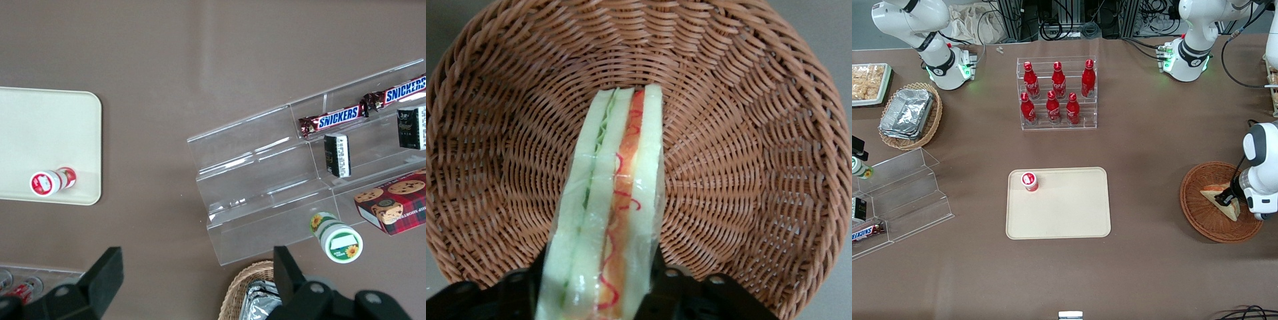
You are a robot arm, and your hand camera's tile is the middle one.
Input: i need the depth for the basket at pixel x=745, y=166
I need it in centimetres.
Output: 21 centimetres
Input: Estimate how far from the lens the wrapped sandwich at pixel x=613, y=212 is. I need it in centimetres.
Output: 13 centimetres
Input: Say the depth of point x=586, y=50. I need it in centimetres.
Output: 19 centimetres
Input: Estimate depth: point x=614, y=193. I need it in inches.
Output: 5 inches
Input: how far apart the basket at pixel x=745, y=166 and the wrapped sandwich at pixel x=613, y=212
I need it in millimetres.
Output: 125 millimetres
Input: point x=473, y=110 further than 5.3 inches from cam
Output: yes
